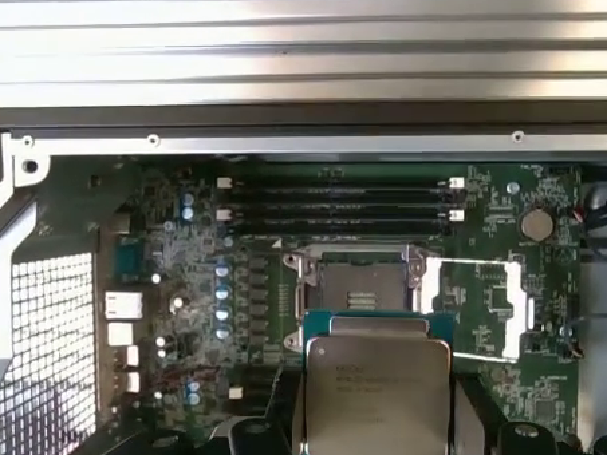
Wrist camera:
As seen in the photo, which lies farther from the camera: the surface at (330, 130) or the surface at (336, 44)? -> the surface at (336, 44)
As seen in the photo, which lies farther from the camera: the surface at (464, 257) or the surface at (31, 343)? -> the surface at (464, 257)
Tell me how far it is between the surface at (276, 181) and the surface at (330, 130). -> 15.5 centimetres
From the camera's point of view, is the surface at (105, 416) more than 80 centimetres away? Return a boolean. -> false
How far is the surface at (276, 181) from where the picture was taken? -> 35.3 centimetres
